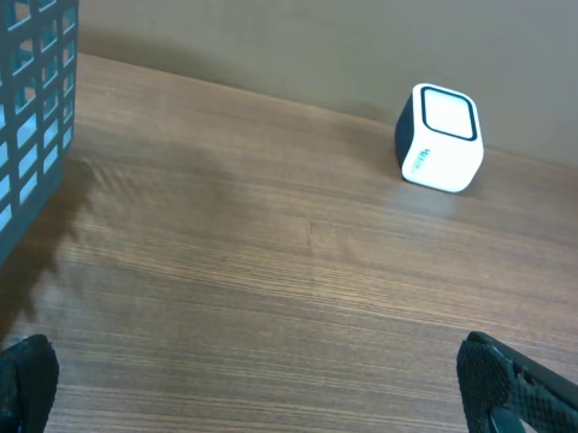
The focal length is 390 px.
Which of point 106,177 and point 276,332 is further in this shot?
point 106,177

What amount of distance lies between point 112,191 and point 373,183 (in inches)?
11.53

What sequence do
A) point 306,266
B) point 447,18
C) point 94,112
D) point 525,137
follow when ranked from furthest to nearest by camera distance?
point 525,137
point 447,18
point 94,112
point 306,266

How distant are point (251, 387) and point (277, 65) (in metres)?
0.46

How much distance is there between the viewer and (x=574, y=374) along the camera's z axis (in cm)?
33.1

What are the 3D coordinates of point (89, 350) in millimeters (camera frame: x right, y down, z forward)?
(-122, 82, 230)

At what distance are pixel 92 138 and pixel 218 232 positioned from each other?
0.18 meters

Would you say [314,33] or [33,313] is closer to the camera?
[33,313]

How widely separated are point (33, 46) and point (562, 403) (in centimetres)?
26.9

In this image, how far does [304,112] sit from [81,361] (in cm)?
45.1

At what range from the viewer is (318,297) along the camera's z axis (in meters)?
0.32

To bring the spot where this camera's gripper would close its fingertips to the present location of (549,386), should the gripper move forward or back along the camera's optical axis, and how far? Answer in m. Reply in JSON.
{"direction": "back", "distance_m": 0.022}

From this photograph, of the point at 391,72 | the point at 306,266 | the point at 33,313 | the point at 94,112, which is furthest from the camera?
the point at 391,72

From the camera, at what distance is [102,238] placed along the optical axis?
29.8 centimetres

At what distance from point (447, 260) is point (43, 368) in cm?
38.2

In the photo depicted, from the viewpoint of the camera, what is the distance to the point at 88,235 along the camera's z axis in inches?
11.69

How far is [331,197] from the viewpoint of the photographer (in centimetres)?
43.0

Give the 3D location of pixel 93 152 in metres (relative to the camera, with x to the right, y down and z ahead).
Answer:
(-0.196, -0.065, 0.377)

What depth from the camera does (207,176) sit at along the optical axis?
39.8 centimetres

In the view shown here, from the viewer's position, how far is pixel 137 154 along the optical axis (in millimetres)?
394

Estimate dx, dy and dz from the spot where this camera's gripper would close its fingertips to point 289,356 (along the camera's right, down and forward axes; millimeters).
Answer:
(8, 62, 174)

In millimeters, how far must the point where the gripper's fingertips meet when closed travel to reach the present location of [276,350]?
184

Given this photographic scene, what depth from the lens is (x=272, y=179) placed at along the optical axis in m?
0.42

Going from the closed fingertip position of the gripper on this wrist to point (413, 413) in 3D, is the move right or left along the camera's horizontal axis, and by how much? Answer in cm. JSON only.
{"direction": "right", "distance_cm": 9.0}

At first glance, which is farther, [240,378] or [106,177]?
[106,177]

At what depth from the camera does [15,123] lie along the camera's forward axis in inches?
8.13

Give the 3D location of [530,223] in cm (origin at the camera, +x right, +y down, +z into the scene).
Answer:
(29.8, 0.8, 50.4)
